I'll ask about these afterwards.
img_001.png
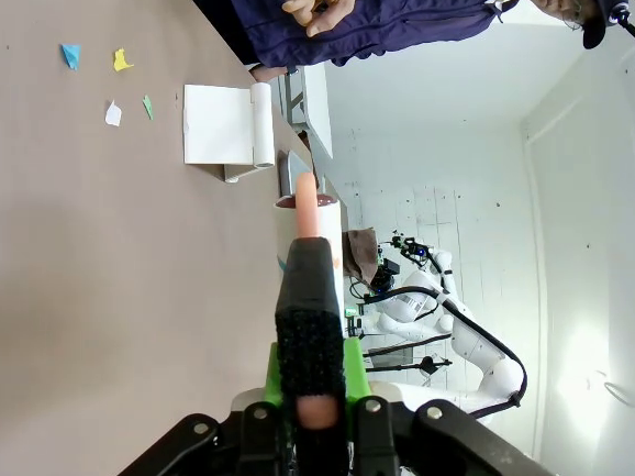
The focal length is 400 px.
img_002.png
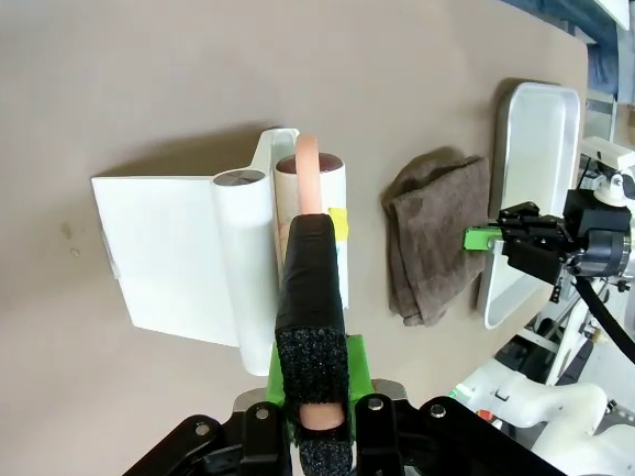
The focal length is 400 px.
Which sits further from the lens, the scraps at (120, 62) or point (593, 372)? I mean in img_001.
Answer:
point (593, 372)
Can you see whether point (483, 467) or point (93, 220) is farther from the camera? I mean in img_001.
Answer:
point (93, 220)
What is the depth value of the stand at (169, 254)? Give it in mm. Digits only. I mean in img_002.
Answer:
205
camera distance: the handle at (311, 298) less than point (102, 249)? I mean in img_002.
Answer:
yes
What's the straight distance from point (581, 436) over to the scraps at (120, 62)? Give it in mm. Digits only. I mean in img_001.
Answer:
3869
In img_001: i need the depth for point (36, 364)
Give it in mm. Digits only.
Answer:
206
